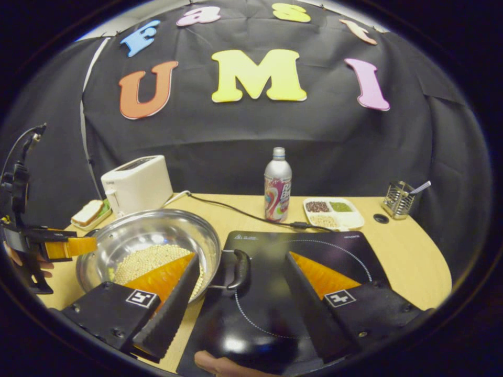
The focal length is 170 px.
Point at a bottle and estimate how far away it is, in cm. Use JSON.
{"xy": [279, 170], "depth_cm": 36.3}
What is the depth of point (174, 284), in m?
0.089
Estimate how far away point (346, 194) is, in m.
0.621
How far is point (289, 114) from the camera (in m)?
0.533
